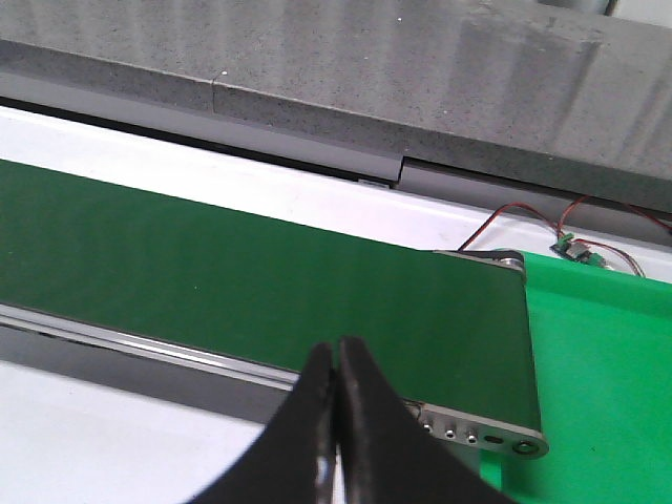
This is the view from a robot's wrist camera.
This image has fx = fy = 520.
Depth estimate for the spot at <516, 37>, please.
Approximately 83.8 cm.
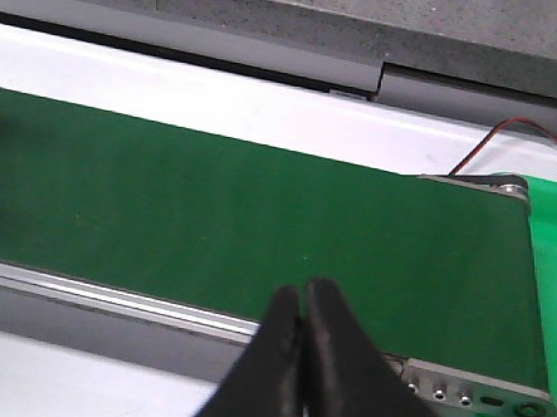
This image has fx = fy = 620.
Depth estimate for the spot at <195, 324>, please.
Approximately 35.1 cm.
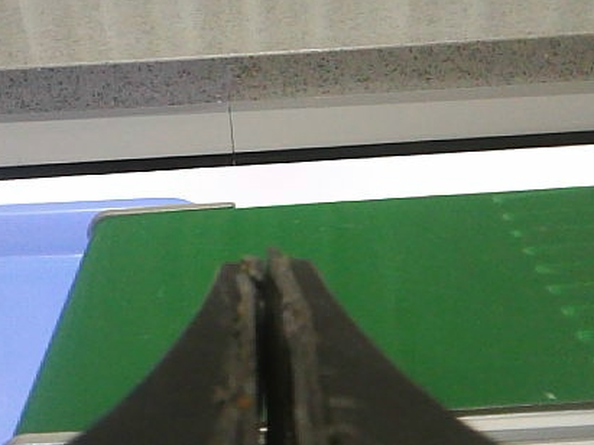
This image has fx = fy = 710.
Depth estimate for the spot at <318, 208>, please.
Approximately 37.9 cm.
